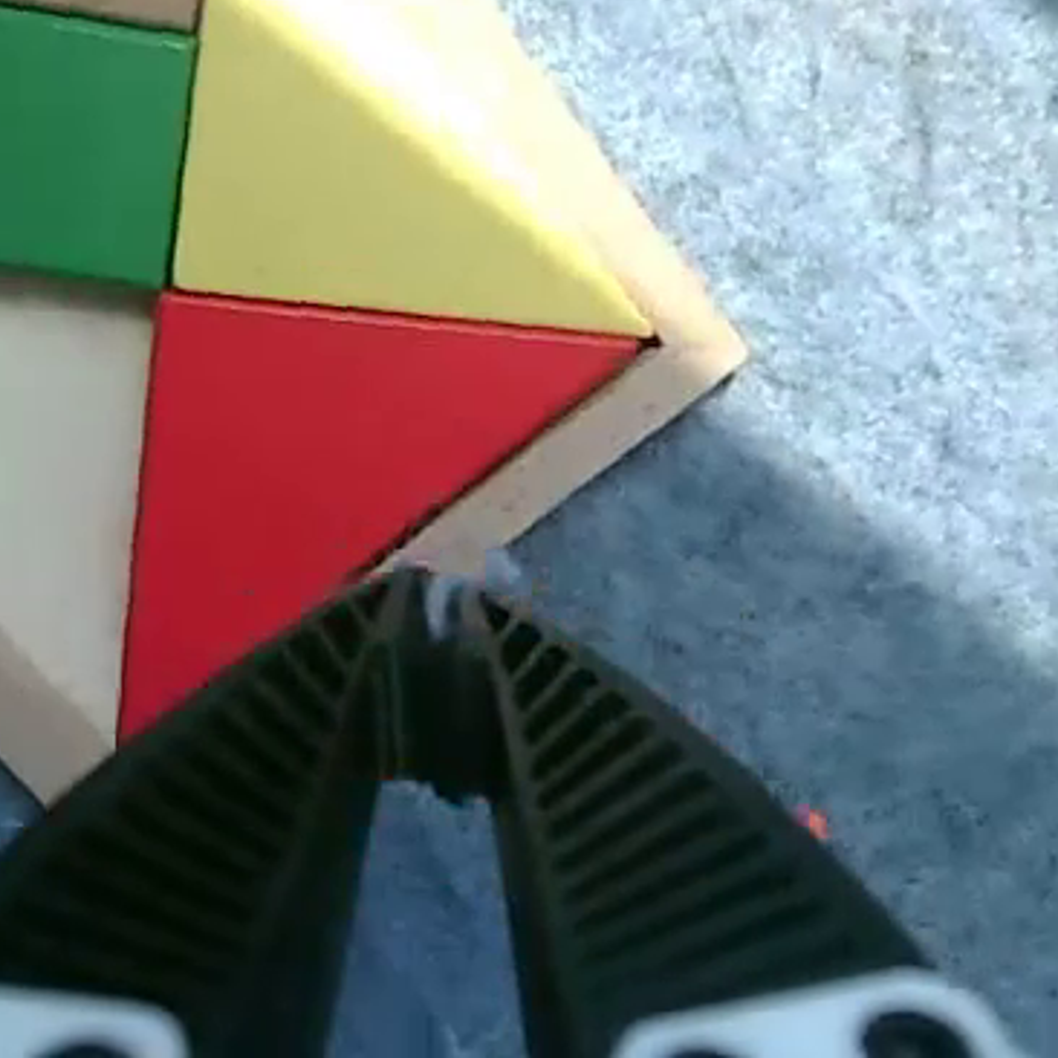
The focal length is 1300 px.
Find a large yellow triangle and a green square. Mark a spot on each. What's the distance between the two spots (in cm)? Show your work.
Large yellow triangle: at (348, 174), depth ≈ 18.1 cm
Green square: at (53, 111), depth ≈ 17.5 cm
Difference in the image plane ≈ 3.9 cm
Depth difference = 18.1 − 17.5 = 0.6 cm
Straight-line distance = √(difference in the image plane² + depth difference²) = √(3.9² + 0.6²) = 3.9 cm
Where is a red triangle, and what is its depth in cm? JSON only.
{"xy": [307, 429], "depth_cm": 18.3}
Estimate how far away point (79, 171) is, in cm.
17.6
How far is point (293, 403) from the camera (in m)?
0.183
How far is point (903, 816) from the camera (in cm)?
21.0
